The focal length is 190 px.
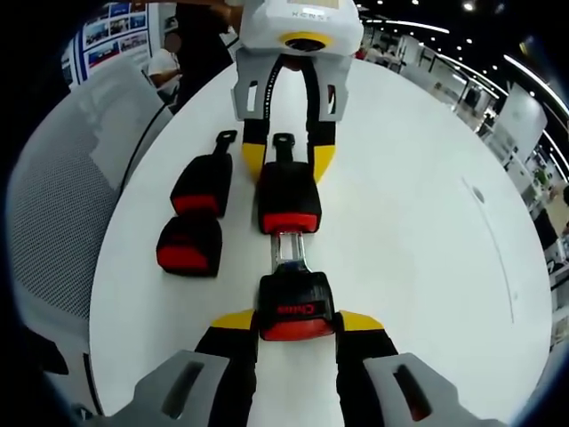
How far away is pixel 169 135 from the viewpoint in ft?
0.844

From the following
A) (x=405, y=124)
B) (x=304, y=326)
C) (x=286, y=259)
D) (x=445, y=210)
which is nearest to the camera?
(x=304, y=326)

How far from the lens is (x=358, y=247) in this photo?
6.63 inches

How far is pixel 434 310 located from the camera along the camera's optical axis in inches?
5.28

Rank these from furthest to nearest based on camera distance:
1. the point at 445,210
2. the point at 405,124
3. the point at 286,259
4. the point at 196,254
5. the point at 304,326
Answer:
the point at 405,124, the point at 445,210, the point at 286,259, the point at 196,254, the point at 304,326

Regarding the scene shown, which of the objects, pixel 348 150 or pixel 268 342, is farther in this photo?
pixel 348 150

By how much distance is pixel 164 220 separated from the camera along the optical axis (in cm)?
16.9

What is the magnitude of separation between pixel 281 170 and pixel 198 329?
16.0cm

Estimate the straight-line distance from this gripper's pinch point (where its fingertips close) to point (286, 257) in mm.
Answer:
41

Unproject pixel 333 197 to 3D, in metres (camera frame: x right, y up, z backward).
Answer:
(0.046, 0.024, -0.198)

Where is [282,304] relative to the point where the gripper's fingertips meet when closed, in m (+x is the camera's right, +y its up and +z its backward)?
(-0.009, 0.009, 0.015)

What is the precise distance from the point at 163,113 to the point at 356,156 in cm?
38.1

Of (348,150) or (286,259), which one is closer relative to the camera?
(286,259)

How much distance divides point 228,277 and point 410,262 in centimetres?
17.5

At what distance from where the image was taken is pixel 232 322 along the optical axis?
3.32 inches

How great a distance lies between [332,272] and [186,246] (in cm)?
12.0

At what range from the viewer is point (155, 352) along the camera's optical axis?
0.099 meters

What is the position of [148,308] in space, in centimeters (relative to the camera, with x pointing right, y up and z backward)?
(-12.8, -7.9, -12.0)

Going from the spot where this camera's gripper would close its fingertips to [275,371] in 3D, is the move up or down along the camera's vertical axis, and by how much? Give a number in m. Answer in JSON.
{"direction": "down", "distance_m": 0.051}

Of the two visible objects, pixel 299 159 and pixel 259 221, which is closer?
pixel 259 221

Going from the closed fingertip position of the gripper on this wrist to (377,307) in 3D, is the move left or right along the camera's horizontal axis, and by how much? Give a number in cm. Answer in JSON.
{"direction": "right", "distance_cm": 7.1}

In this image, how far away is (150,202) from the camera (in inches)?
7.07

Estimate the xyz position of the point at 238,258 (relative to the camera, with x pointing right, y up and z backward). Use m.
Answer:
(-0.044, -0.033, -0.155)

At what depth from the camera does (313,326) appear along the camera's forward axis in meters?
0.105

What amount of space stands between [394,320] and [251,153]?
201mm

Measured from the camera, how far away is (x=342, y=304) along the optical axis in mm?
139

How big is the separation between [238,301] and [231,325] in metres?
0.056
